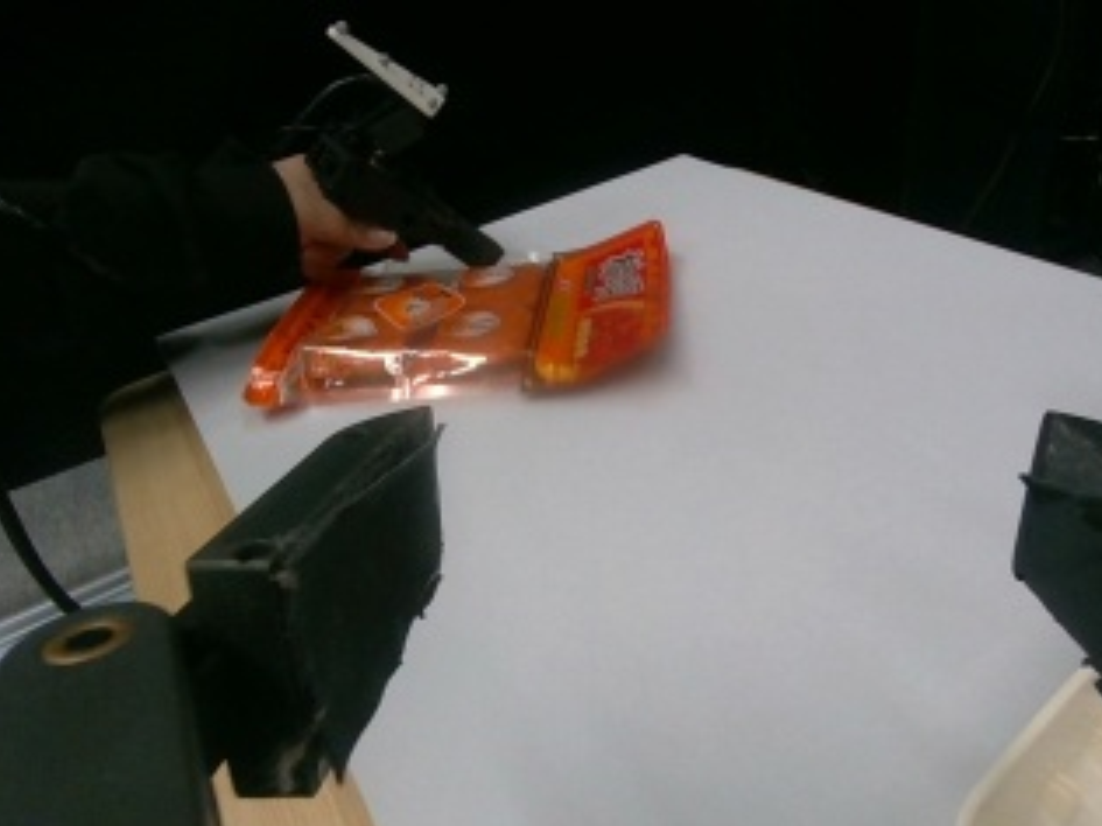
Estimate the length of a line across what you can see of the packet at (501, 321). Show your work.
Real span ≈ 26.2 cm
Endpoints: (255, 360), (670, 295)
Span in pixels = √((670 - 255)² + (360 - 295)²) = 420 px
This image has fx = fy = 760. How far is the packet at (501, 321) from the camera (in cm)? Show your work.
Distance = focal length × real span / span in pixels = 760 × 26.2 / 420 = 47.4 cm
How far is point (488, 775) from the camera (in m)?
0.259
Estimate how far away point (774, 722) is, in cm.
26.3
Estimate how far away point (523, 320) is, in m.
0.487
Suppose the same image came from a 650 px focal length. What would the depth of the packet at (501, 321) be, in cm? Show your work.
Distance = focal length × real span / span in pixels = 650 × 26.2 / 420 = 40.5 cm
